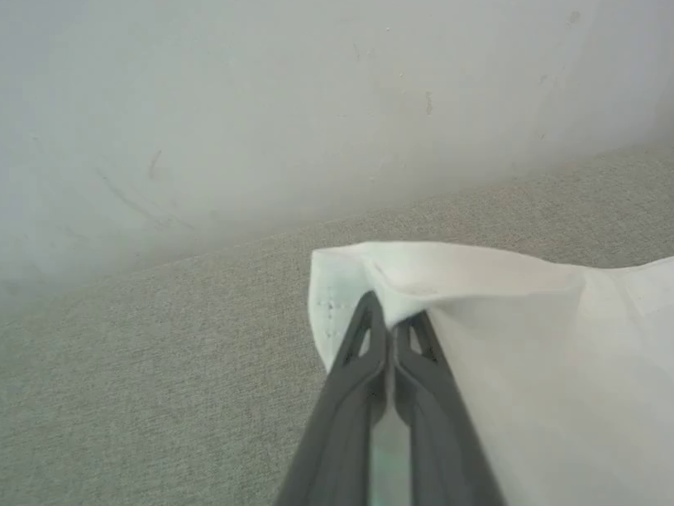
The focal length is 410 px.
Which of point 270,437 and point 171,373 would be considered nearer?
point 270,437

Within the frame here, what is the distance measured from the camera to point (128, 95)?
0.307 metres

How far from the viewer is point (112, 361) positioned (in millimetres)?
237

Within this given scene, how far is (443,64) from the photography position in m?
0.303

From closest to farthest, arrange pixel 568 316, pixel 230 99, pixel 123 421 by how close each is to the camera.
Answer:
pixel 568 316, pixel 123 421, pixel 230 99

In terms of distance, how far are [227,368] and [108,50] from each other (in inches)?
8.70

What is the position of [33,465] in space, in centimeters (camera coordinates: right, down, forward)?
(-13.8, 9.7, 20.4)

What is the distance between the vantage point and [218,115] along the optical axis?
0.325 metres

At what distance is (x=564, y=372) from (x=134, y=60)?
1.048 feet

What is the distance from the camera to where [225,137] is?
0.341 m

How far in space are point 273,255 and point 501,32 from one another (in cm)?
23.4

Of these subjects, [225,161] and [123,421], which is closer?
[123,421]

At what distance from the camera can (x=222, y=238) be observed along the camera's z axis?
1.407 feet

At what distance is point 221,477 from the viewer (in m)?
0.178

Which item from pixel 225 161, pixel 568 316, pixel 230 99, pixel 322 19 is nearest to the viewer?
pixel 568 316

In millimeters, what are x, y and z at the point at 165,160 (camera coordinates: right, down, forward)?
(-138, -75, 352)

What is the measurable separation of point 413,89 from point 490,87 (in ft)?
0.220

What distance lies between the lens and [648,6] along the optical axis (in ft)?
0.892

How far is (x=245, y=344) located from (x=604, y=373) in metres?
0.175

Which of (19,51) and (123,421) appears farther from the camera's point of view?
(19,51)

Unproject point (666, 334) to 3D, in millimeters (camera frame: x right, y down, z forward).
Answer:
(155, 39, 170)

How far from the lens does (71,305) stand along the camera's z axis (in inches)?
10.98

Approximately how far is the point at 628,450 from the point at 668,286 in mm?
93
